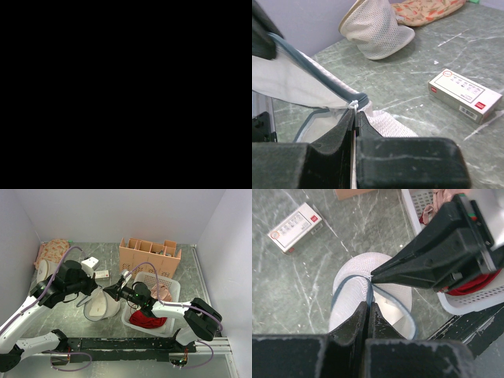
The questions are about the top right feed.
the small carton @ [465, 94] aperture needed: 62 mm.
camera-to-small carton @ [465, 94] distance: 308 mm.
